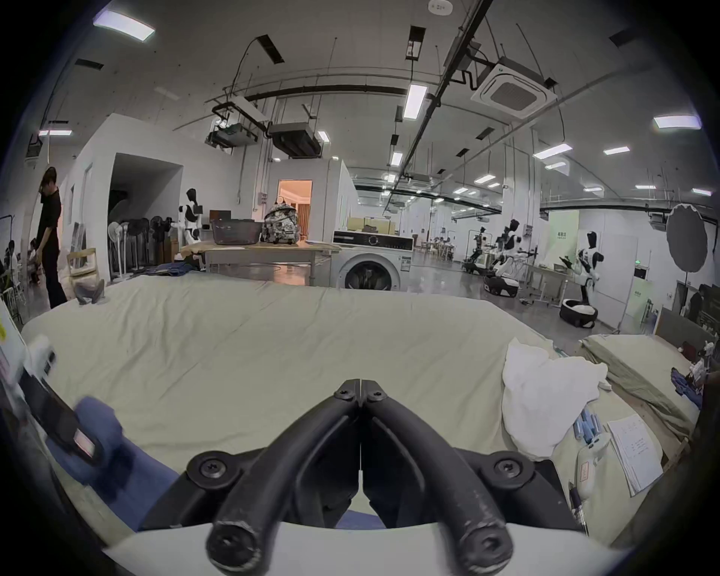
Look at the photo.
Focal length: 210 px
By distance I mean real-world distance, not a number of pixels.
**Question:** The spot at pixel (471, 151) is how far from the spot at pixel (437, 428)?
**Answer:** 9.37 metres

**Question:** Estimate how far from the lens the spot at pixel (514, 409) is.
**Answer:** 0.27 metres

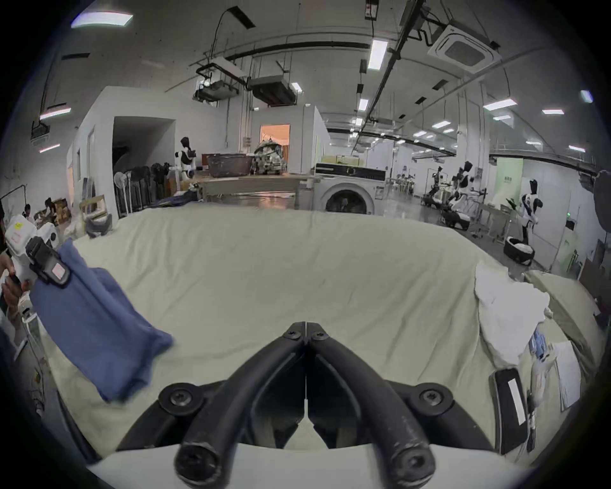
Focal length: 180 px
**Question:** The spot at pixel (150, 207) is how far from the spot at pixel (165, 233)?
**Answer:** 0.62 metres

**Question:** Estimate how far from the lens the spot at pixel (273, 330) is.
**Answer:** 0.27 metres

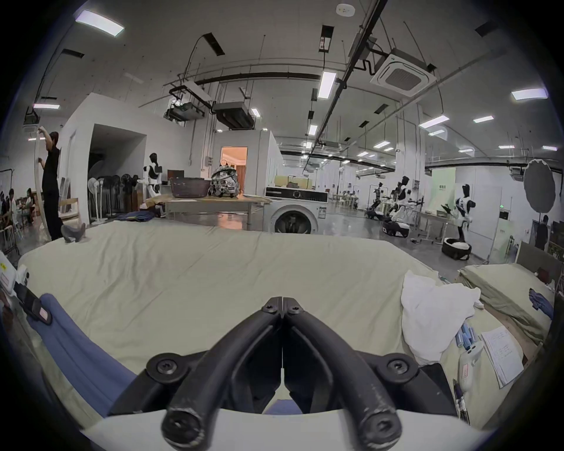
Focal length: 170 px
**Question:** The spot at pixel (419, 242) is how far from the spot at pixel (201, 296)?
**Answer:** 4.57 metres

**Question:** Estimate how far from the lens the spot at pixel (317, 169) is.
**Answer:** 7.41 metres

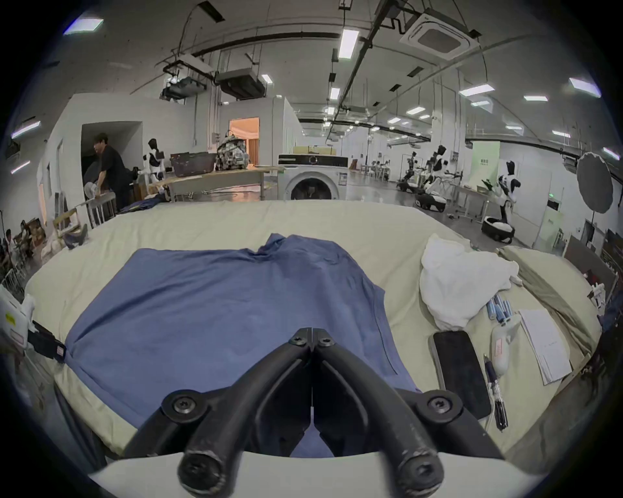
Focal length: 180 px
**Question:** The spot at pixel (360, 280) is how far from the spot at pixel (437, 243)?
**Answer:** 0.37 metres

**Question:** Estimate how far from the lens the spot at pixel (437, 243) is.
**Answer:** 0.52 metres

